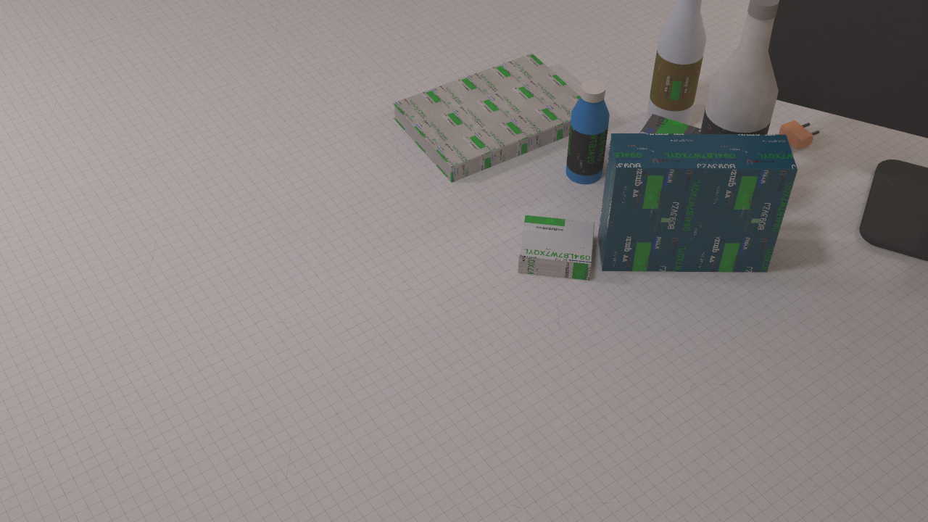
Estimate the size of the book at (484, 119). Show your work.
Physical span: about 23.3 cm
Endpoints: (417, 144), (571, 89)
Span in pixels = sqrt((571 - 417)^2 + (144 - 89)^2) = 164 px
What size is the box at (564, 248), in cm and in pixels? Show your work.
Physical span: about 8.3 cm
Endpoints: (521, 243), (591, 251)
Span in pixels = sqrt((591 - 521)^2 + (251 - 243)^2) = 70 px
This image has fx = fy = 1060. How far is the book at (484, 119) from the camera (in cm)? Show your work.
Depth = focal length * physical span / span in pixels = 1060 * 23.3 / 164 = 150.6 cm
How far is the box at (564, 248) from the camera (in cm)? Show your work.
Depth = focal length * physical span / span in pixels = 1060 * 8.3 / 70 = 125.7 cm
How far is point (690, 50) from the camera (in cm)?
134.6
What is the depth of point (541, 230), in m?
1.268
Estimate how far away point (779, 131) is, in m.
1.437
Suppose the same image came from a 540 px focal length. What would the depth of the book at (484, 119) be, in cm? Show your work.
Depth = focal length * physical span / span in pixels = 540 * 23.3 / 164 = 76.7 cm
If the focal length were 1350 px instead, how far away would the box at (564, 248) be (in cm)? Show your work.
Depth = focal length * physical span / span in pixels = 1350 * 8.3 / 70 = 160.1 cm
